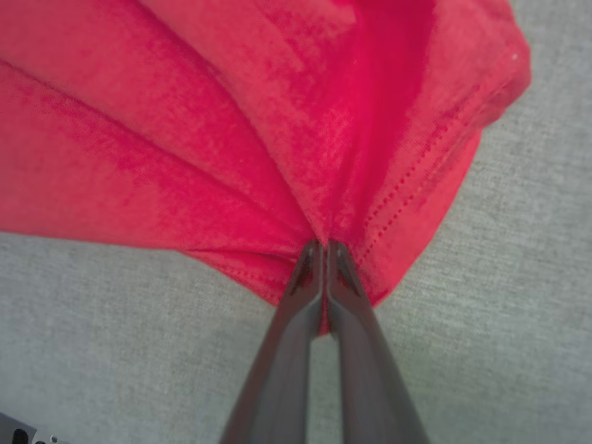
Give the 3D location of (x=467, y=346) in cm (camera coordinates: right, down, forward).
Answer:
(5.6, 4.1, 9.5)

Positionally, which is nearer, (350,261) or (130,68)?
(350,261)

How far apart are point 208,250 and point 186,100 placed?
53mm

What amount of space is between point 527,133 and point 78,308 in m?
0.169

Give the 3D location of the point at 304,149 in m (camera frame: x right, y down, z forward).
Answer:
(0.003, -0.024, 0.098)

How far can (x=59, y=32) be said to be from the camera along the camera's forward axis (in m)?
0.109

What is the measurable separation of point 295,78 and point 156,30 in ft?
0.175

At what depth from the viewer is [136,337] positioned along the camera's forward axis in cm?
11.3

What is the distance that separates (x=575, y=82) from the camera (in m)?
0.089

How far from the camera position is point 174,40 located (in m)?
0.106

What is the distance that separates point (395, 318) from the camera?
9.8 cm

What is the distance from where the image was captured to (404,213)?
0.309ft

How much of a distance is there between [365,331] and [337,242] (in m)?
0.036

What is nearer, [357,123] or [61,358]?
[357,123]

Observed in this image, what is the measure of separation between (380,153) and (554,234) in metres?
0.061

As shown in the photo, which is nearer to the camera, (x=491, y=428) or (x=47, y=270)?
(x=491, y=428)

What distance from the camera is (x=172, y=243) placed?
11.0cm

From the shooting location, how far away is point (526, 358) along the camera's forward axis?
0.092 meters

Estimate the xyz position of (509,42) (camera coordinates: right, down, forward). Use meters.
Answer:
(0.065, -0.055, 0.086)

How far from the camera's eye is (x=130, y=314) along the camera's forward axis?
11.3cm
